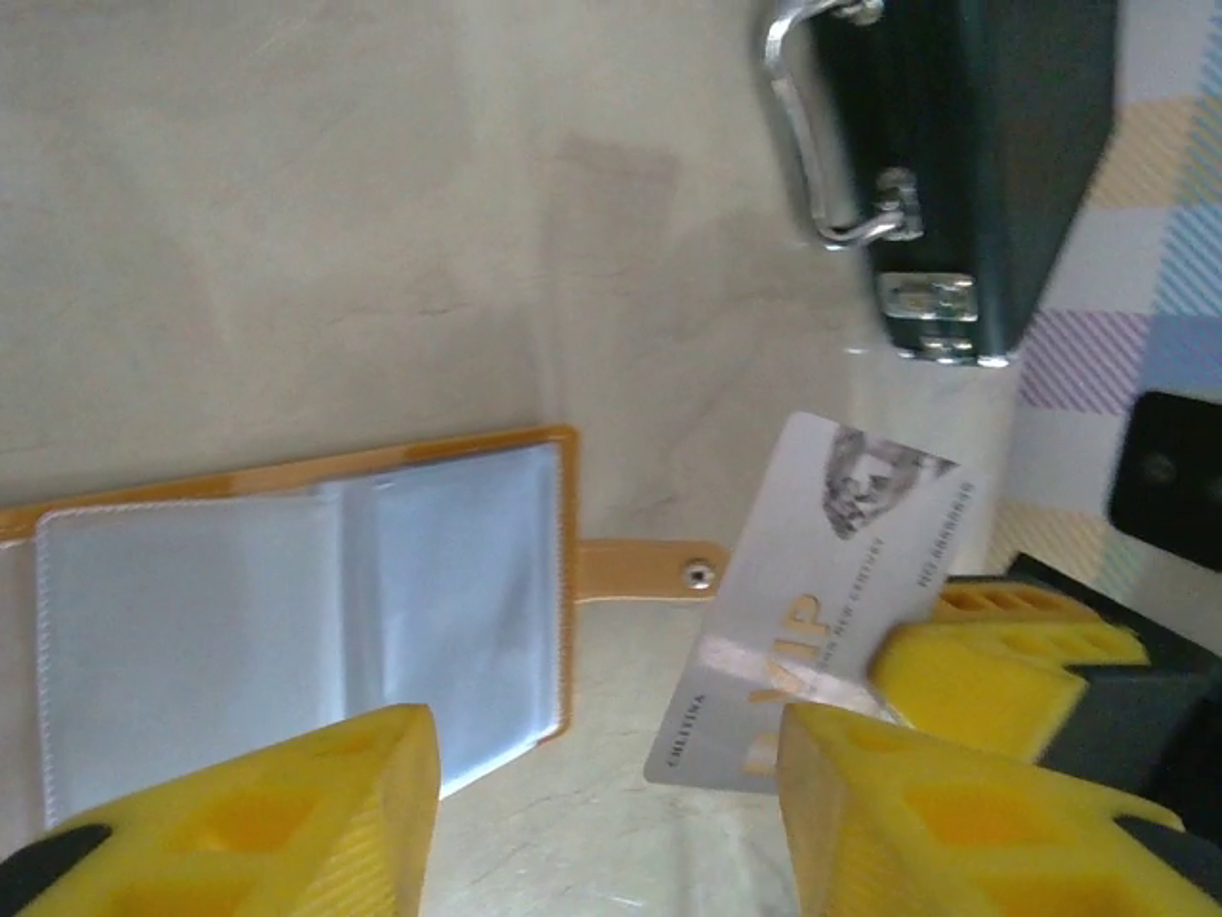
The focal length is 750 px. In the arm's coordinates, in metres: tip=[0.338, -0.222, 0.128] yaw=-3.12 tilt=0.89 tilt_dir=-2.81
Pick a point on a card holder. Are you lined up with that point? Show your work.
Card holder: at (308, 612)
Where the gripper would land, going straight down: (235, 565)
Gap right in the image ≈ 0.015 m
Gap up in the image ≈ -0.015 m
Image right, in the arm's axes = (cos(yaw), sin(yaw)) = (cos(-3.12), sin(-3.12)) = (-1.000, -0.022)
Image up, in the arm's axes = (-sin(yaw), cos(yaw)) = (0.022, -1.000)
Move = gap right × image right + gap up × image up = 0.015 × (-1.000, -0.022) + (-0.015) × (0.022, -1.000) = (-0.015, 0.015) m
Target = tip + move = (0.338, -0.222) + (-0.015, 0.015) = (0.323, -0.207) m
Length of the move = √((-0.015)² + 0.015²) = 0.021 m
Lined up (within 0.02 m)? 0.021 ≥ 0.02, so no
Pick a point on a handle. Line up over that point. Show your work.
Handle: at (802, 144)
Where the gripper would land, going straight down: (235, 565)
Gap right in the image ≈ 0.222 m
Gap up in the image ≈ 0.112 m
Image right, in the arm's axes = (cos(yaw), sin(yaw)) = (cos(-3.12), sin(-3.12)) = (-1.000, -0.022)
Image up, in the arm's axes = (-sin(yaw), cos(yaw)) = (0.022, -1.000)
Move = gap right × image right + gap up × image up = 0.222 × (-1.000, -0.022) + 0.112 × (0.022, -1.000) = (-0.220, -0.117) m
Target = tip + move = (0.338, -0.222) + (-0.220, -0.117) = (0.118, -0.339) m
Length of the move = √((-0.220)² + (-0.117)²) = 0.249 m
Lined up to begin with (within 0.02 m)? 0.249 ≥ 0.02, so no
